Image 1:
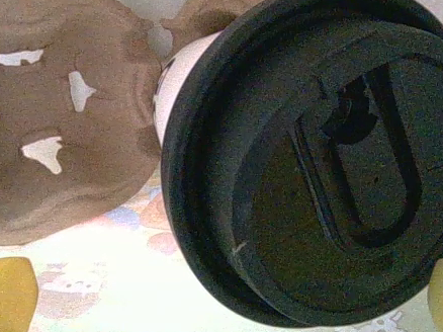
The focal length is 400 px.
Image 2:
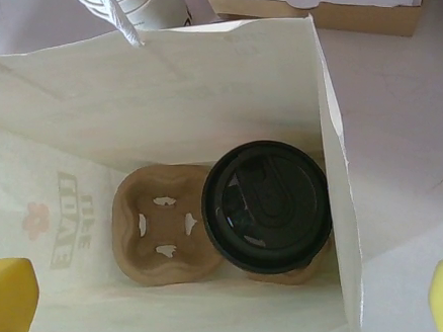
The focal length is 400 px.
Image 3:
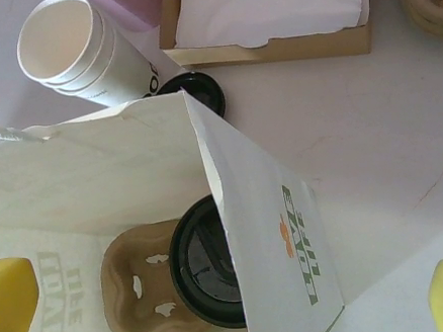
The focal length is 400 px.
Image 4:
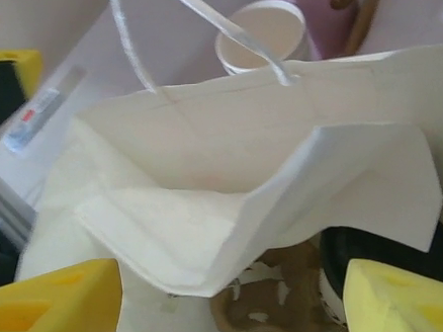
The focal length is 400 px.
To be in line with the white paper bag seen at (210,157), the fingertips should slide 0.013m left.
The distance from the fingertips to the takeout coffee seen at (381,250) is 0.180m.
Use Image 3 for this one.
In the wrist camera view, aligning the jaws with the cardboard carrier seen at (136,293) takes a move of 0.091m left and 0.235m down.
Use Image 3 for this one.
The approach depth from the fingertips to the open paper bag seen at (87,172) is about 0.130m.
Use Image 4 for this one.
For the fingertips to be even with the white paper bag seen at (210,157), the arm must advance 0.148m.
